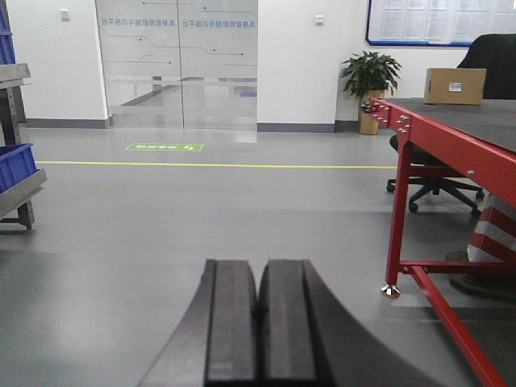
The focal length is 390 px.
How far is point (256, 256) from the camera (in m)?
1.98
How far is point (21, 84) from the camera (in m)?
1.91
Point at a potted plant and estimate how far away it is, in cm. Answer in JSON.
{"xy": [369, 71], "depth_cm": 441.1}
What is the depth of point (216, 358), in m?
0.08
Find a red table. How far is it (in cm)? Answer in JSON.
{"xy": [435, 137], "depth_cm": 129.2}
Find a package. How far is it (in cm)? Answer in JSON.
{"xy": [443, 89], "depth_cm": 177.5}
